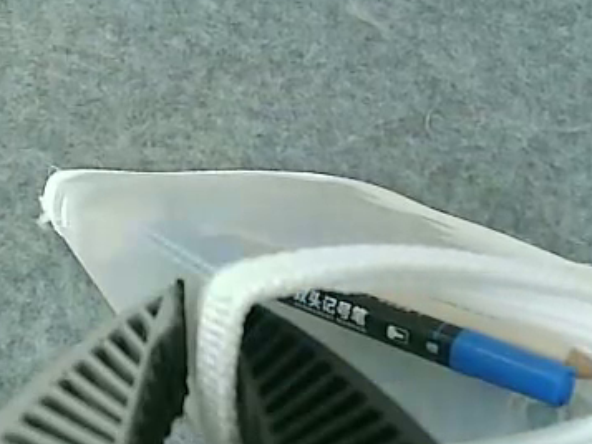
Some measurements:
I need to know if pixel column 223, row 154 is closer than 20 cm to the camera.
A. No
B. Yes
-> A. No
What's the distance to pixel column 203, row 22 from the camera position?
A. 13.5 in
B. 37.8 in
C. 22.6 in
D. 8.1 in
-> A. 13.5 in
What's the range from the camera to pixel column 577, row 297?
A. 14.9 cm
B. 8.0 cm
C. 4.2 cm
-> A. 14.9 cm
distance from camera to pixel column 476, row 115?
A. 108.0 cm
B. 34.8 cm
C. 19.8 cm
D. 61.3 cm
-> B. 34.8 cm
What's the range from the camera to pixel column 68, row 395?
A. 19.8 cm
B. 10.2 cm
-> B. 10.2 cm
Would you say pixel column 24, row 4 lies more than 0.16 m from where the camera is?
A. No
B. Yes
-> B. Yes
